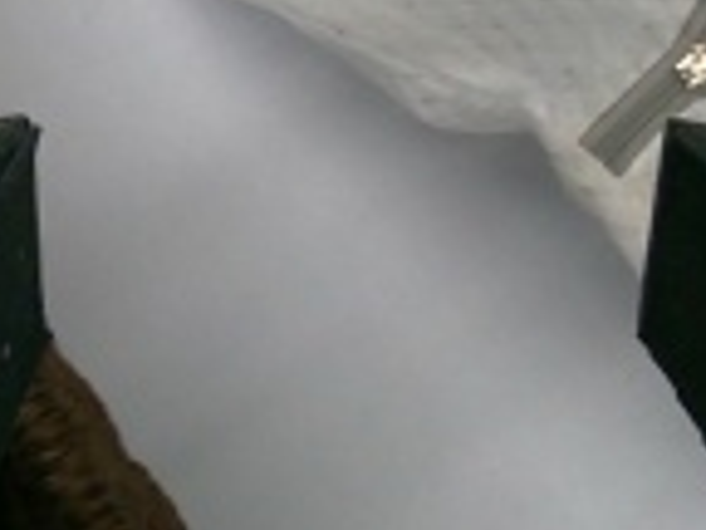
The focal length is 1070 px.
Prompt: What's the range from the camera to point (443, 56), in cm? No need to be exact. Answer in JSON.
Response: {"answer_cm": 24}

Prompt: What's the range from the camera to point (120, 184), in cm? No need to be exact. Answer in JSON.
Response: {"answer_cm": 27}

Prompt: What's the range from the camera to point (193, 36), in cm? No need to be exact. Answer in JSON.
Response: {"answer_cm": 28}

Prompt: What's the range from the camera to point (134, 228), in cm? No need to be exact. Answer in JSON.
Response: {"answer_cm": 26}

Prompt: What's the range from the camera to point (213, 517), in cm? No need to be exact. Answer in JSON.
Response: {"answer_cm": 24}

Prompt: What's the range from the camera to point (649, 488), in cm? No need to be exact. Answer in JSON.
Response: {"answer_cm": 25}

